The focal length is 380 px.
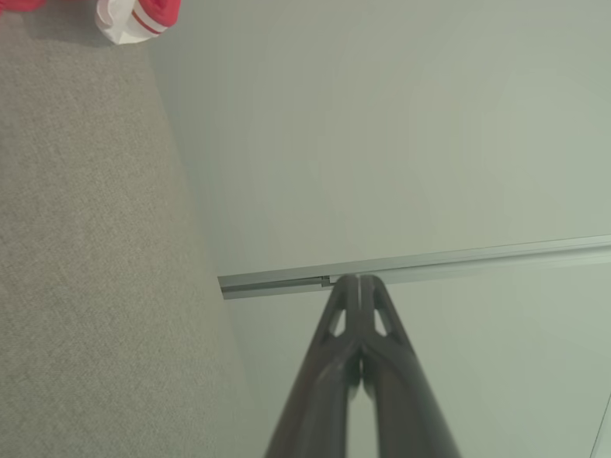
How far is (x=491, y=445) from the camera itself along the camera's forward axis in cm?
101.6

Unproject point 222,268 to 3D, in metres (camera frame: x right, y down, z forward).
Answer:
(-0.168, 0.082, 0.817)

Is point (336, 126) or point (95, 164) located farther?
point (336, 126)

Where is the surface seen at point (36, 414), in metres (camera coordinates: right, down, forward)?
(-0.125, 0.087, 0.187)

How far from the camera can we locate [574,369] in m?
0.893

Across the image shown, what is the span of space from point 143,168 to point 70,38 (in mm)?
100

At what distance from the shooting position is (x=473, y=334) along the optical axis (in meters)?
0.866

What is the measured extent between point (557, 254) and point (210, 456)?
30.82 inches

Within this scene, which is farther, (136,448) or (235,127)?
(235,127)

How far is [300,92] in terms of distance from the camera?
2.222 ft

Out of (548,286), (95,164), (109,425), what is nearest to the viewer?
(109,425)

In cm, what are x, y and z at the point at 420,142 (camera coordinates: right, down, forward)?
(21.3, -16.1, 69.7)

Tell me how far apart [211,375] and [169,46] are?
525mm

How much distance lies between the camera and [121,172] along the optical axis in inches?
11.70

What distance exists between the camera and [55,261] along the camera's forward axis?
0.712ft

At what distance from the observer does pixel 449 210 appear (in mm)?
745

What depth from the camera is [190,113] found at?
2.298 ft

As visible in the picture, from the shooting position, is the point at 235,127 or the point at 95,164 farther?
the point at 235,127

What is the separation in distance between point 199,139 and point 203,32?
16.8 centimetres

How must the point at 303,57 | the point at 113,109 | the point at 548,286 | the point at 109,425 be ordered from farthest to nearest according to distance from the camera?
1. the point at 548,286
2. the point at 303,57
3. the point at 113,109
4. the point at 109,425

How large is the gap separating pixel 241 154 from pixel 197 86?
0.127m

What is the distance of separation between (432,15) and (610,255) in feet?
2.113

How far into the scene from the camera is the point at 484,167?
707 millimetres
